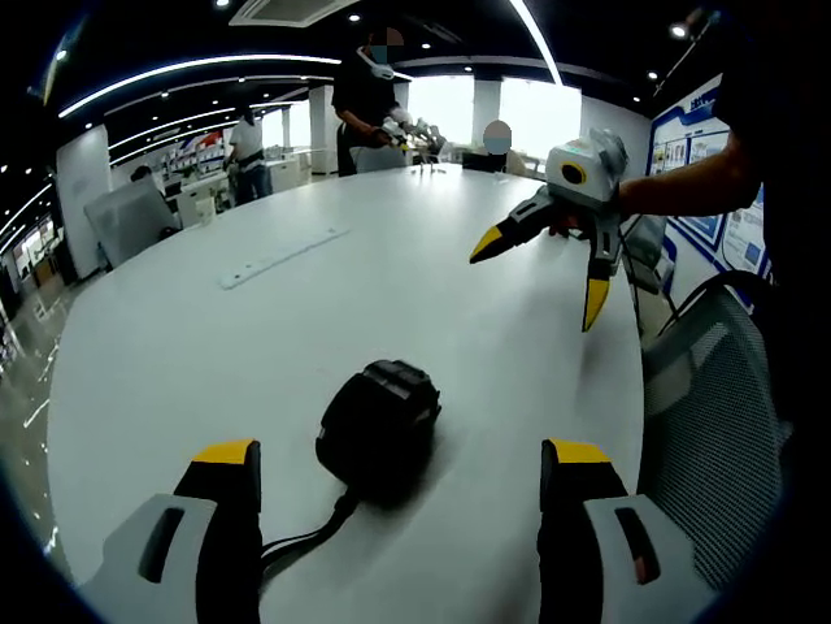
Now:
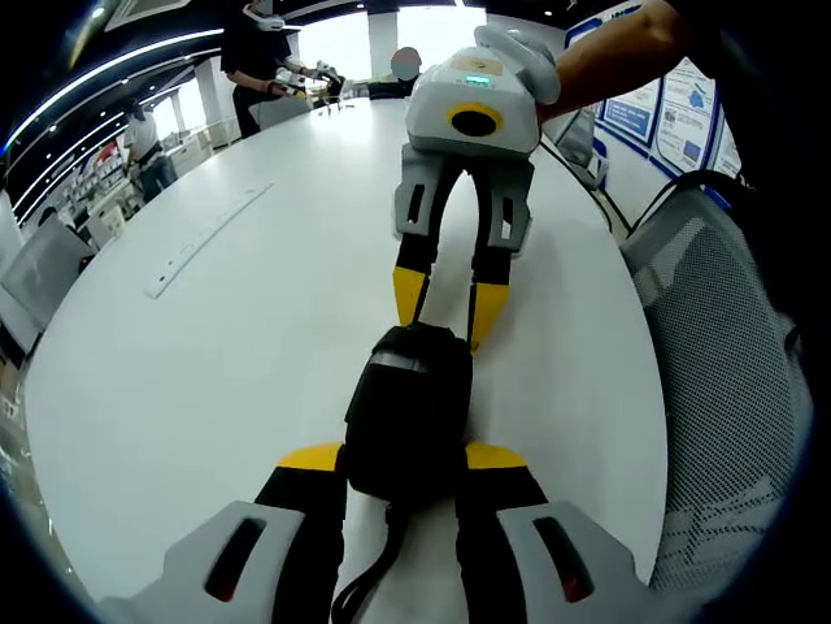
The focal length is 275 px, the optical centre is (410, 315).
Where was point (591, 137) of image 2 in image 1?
[662, 235]
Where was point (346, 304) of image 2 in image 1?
[380, 343]
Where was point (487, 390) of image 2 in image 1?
[465, 438]
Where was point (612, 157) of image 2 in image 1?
[679, 260]
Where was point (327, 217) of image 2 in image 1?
[390, 271]
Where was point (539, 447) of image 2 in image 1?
[493, 499]
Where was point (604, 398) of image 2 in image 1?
hidden
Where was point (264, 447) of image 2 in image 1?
[275, 422]
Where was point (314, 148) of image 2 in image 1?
[399, 205]
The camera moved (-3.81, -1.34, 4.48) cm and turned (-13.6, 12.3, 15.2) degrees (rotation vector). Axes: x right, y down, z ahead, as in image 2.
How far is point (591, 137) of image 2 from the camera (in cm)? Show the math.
Same point in image 1: (662, 235)
Lens distortion: too large to triangulate
Depth ~ 143.1 cm
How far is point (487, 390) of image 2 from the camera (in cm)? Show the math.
Same point in image 1: (465, 438)
Lens distortion: too large to triangulate
Depth ~ 18.5 cm
